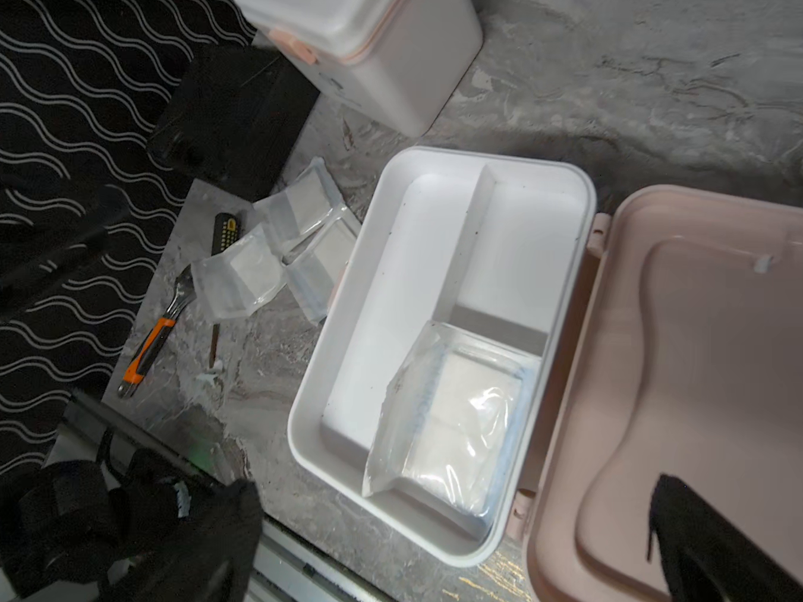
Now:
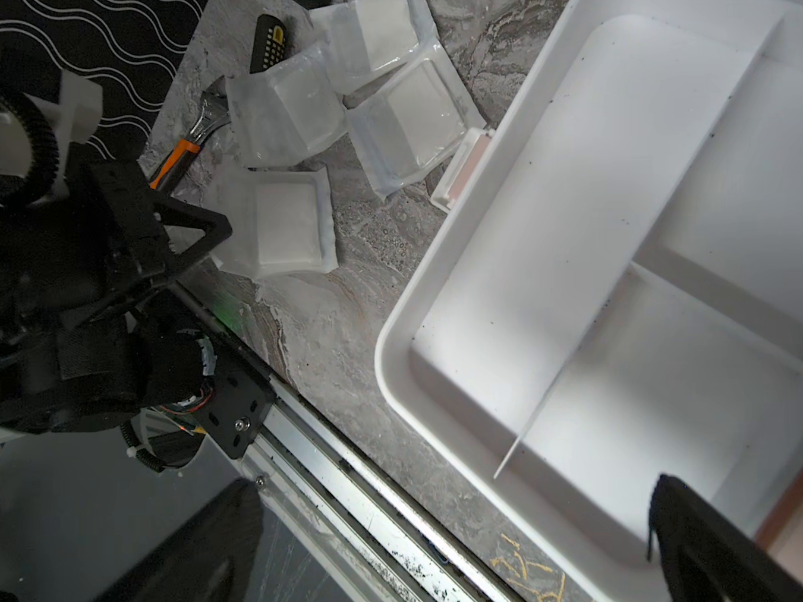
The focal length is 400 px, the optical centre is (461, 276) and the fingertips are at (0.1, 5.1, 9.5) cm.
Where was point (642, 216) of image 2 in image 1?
[435, 290]
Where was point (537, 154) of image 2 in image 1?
[387, 266]
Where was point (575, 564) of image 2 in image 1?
[444, 550]
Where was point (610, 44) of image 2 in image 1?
[418, 192]
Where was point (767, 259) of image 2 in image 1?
[515, 296]
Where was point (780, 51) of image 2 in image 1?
[500, 179]
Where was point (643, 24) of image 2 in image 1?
[435, 178]
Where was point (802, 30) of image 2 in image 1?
[496, 170]
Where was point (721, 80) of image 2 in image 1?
[465, 202]
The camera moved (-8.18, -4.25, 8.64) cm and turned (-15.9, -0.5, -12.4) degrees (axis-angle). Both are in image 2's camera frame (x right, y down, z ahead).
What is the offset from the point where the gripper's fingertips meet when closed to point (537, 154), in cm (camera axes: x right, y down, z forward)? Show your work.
Same point in image 1: (387, 266)
Lens distortion: small
Corrected for the turn = (387, 266) rotated by (15.9, 0.5, 12.4) degrees = (403, 136)
Shift in x = 403 - 537 = -134 px
Pixels from centre = 403 - 461 = -58 px
Depth = (focal length · move right - pixels from centre · move ahead) / shift = (400 · (-8.18) - (-58) · 8.64) / (-134) = (-3272 - (-501.12)) / (-134) = -2770.88 / (-134) = 20.7 cm
Right of the camera ≈ 4.0 cm
Down from the camera ≈ -5.9 cm
Offset = (right, down, depth) - fingertips = (4.0, -5.9, 20.7) - (0.1, 5.1, 9.5) = (3.9, -11.0, 11.2) cm
If I closed now, would that point be between the fingertips? no
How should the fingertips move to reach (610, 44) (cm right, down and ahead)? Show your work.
Same point in image 1: (418, 192)
Lens distortion: small
Corrected for the turn = (418, 192) rotated by (15.9, 0.5, 12.4) degrees = (451, 58)
Shift in x = 451 - 610 = -159 px
Pixels from centre = 451 - 461 = -10 px
Depth = (focal length · move right - pixels from centre · move ahead) / shift = (400 · (-8.18) - (-10) · 8.64) / (-159) = (-3272 - (-86.4)) / (-159) = -3185.6 / (-159) = 20.0 cm
Right of the camera ≈ 7.5 cm
Down from the camera ≈ -10.8 cm
Offset = (right, down, depth) - fingertips = (7.5, -10.8, 20.0) - (0.1, 5.1, 9.5) = (7.4, -15.9, 10.5) cm
If I closed now, would that point be between the fingertips? no
